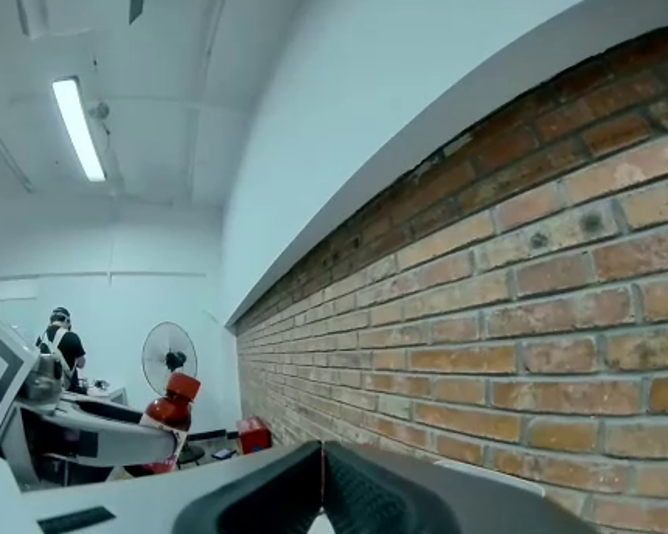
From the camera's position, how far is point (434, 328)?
1.436ft

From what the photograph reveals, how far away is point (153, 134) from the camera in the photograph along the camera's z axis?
197.3 centimetres

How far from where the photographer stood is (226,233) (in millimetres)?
2548

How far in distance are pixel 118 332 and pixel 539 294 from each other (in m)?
3.372

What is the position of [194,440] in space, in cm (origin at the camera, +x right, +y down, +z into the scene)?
(-162.3, 191.0, 195.5)

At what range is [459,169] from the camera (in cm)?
43.3

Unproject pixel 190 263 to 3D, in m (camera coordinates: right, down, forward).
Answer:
(-1.812, -0.111, 2.727)

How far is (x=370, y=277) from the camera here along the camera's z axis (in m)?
0.631

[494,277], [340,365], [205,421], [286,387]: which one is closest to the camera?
[494,277]

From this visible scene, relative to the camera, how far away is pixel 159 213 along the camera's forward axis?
9.095 ft

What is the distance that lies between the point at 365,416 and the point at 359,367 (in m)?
0.143

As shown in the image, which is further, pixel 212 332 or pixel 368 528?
pixel 212 332

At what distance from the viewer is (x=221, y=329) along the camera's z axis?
2.597 meters

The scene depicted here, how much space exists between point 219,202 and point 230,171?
0.672m

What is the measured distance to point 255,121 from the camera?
1.631 metres

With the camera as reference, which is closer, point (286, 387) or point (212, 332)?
point (286, 387)

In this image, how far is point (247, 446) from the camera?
1185 millimetres

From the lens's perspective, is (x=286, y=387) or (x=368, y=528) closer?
(x=368, y=528)

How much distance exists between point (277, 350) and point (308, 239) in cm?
75.0

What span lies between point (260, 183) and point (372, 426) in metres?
1.241

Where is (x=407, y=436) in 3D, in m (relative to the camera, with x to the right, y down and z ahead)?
(0.174, 0.377, 0.429)

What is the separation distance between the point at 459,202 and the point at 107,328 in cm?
335.1

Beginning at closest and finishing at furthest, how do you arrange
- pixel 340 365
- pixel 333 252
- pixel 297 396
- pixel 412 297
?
pixel 412 297
pixel 340 365
pixel 333 252
pixel 297 396
